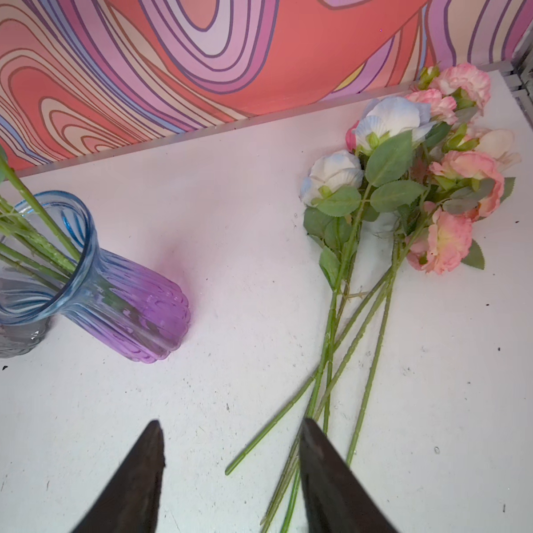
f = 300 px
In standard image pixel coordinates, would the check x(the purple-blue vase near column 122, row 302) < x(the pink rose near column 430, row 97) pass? yes
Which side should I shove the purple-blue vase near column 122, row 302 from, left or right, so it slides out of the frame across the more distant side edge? left
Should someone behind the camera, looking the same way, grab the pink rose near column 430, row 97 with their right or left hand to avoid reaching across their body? right
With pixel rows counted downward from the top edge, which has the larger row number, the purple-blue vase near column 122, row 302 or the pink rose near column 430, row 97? the purple-blue vase
